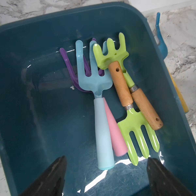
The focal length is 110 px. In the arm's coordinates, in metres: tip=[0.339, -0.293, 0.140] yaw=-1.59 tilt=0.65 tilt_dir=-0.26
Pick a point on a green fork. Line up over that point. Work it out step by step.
Green fork: at (138, 130)
Where the gripper would land: (97, 143)
Offset right in the picture ≈ 0.086 m
Offset up in the picture ≈ 0.014 m
Picture right, in the arm's axes = (cos(yaw), sin(yaw)) = (cos(-1.59), sin(-1.59)) = (-0.019, -1.000)
Picture up, in the arm's axes = (-sin(yaw), cos(yaw)) = (1.000, -0.019)
Move = offset right · picture right + offset up · picture up = 0.086 · (-0.019, -1.000) + 0.014 · (1.000, -0.019) = (0.012, -0.086) m
Target = tip + move = (0.339, -0.293) + (0.012, -0.086) = (0.351, -0.379) m
Distance to move = √(0.012² + (-0.086)²) = 0.087 m
Lined up before the move (within 0.02 m)? 0.087 ≥ 0.02, so no
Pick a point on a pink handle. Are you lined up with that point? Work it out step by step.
Pink handle: at (113, 134)
Where the gripper would land: (97, 143)
Offset right in the picture ≈ 0.026 m
Offset up in the picture ≈ 0.011 m
Picture right, in the arm's axes = (cos(yaw), sin(yaw)) = (cos(-1.59), sin(-1.59)) = (-0.019, -1.000)
Picture up, in the arm's axes = (-sin(yaw), cos(yaw)) = (1.000, -0.019)
Move = offset right · picture right + offset up · picture up = 0.026 · (-0.019, -1.000) + 0.011 · (1.000, -0.019) = (0.011, -0.026) m
Target = tip + move = (0.339, -0.293) + (0.011, -0.026) = (0.350, -0.319) m
Distance to move = √(0.011² + (-0.026)²) = 0.028 m
Lined up (within 0.02 m)? 0.028 ≥ 0.02, so no
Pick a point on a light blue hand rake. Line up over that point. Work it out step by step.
Light blue hand rake: at (100, 118)
Where the gripper would land: (97, 143)
Offset right in the picture ≈ 0.005 m
Offset up in the picture ≈ 0.035 m
Picture right, in the arm's axes = (cos(yaw), sin(yaw)) = (cos(-1.59), sin(-1.59)) = (-0.019, -1.000)
Picture up, in the arm's axes = (-sin(yaw), cos(yaw)) = (1.000, -0.019)
Move = offset right · picture right + offset up · picture up = 0.005 · (-0.019, -1.000) + 0.035 · (1.000, -0.019) = (0.035, -0.006) m
Target = tip + move = (0.339, -0.293) + (0.035, -0.006) = (0.374, -0.299) m
Distance to move = √(0.035² + (-0.006)²) = 0.036 m
Lined up before the move (within 0.02 m)? 0.036 ≥ 0.02, so no
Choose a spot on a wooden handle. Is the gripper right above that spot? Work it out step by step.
Wooden handle: at (121, 84)
Where the gripper would land: (97, 143)
Offset right in the picture ≈ 0.043 m
Offset up in the picture ≈ 0.093 m
Picture right, in the arm's axes = (cos(yaw), sin(yaw)) = (cos(-1.59), sin(-1.59)) = (-0.019, -1.000)
Picture up, in the arm's axes = (-sin(yaw), cos(yaw)) = (1.000, -0.019)
Move = offset right · picture right + offset up · picture up = 0.043 · (-0.019, -1.000) + 0.093 · (1.000, -0.019) = (0.092, -0.045) m
Target = tip + move = (0.339, -0.293) + (0.092, -0.045) = (0.431, -0.338) m
Distance to move = √(0.092² + (-0.045)²) = 0.102 m
Lined up (within 0.02 m)? 0.102 ≥ 0.02, so no
